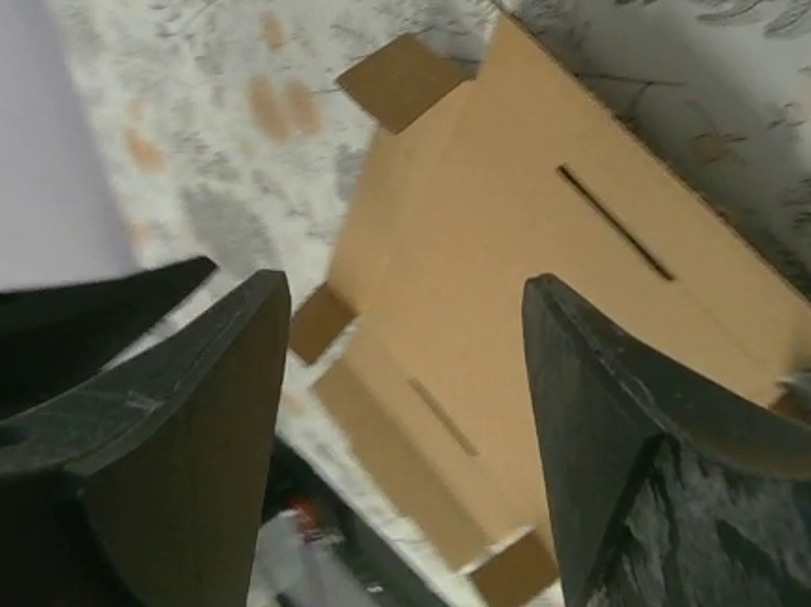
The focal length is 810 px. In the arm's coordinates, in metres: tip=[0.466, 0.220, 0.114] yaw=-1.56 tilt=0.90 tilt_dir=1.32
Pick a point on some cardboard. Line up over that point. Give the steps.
Cardboard: at (514, 189)
Where the gripper would land: (743, 84)
Gap right in the picture ≈ -0.072 m
Gap up in the picture ≈ -0.076 m
Picture right, in the arm's axes = (cos(yaw), sin(yaw)) = (cos(-1.56), sin(-1.56)) = (0.011, -1.000)
Picture up, in the arm's axes = (-sin(yaw), cos(yaw)) = (1.000, 0.011)
Move = gap right × picture right + gap up × picture up = -0.072 × (0.011, -1.000) + (-0.076) × (1.000, 0.011) = (-0.077, 0.071) m
Goal = tip + move = (0.466, 0.220) + (-0.077, 0.071) = (0.389, 0.291) m
Distance to move = √((-0.077)² + 0.071²) = 0.105 m
Lined up to begin with (within 0.02 m)? 0.105 ≥ 0.02, so no
